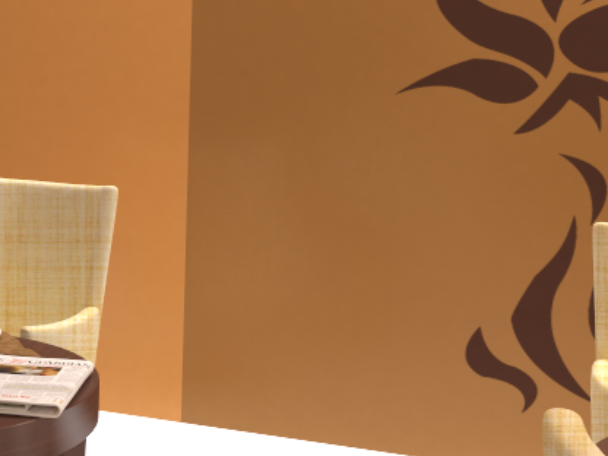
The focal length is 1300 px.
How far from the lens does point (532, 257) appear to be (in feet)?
13.3

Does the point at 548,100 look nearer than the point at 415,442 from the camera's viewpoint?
Yes

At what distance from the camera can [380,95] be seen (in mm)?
4117

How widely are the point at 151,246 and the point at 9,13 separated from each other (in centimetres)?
95

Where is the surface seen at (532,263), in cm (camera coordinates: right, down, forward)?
(71, 11, 405)

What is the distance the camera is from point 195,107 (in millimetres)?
4306

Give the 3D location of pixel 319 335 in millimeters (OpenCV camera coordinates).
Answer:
(49, 354, 4290)

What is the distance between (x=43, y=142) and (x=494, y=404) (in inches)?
69.8

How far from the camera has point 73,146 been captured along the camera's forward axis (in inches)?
176

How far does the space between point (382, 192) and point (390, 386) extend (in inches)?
25.0

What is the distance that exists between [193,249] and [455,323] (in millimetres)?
914

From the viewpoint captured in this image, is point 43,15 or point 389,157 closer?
point 389,157

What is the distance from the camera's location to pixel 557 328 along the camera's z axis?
406 centimetres

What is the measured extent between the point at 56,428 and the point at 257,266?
5.64ft

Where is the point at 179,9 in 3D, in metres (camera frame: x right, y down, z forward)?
(-0.41, -0.72, 4.27)

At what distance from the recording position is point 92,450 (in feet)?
14.6

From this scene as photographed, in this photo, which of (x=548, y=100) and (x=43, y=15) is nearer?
(x=548, y=100)

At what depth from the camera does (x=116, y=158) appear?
442 centimetres

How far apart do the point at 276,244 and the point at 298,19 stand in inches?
29.1

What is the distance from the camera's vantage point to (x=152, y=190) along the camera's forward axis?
4394 millimetres

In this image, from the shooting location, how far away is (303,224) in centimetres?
425
